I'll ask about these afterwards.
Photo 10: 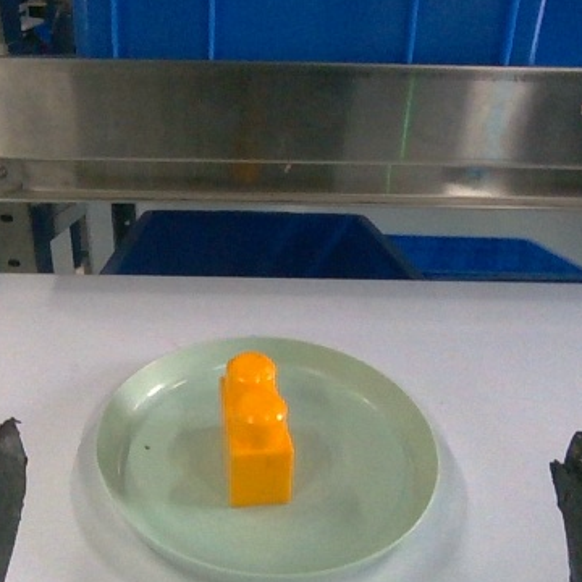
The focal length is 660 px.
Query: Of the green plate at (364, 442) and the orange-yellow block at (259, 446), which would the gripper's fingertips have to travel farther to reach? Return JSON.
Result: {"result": "green plate"}
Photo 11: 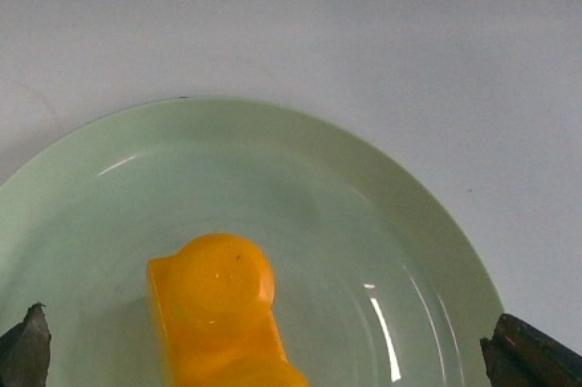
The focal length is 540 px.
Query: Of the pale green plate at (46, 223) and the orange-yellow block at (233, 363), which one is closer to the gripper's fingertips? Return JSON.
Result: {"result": "orange-yellow block"}
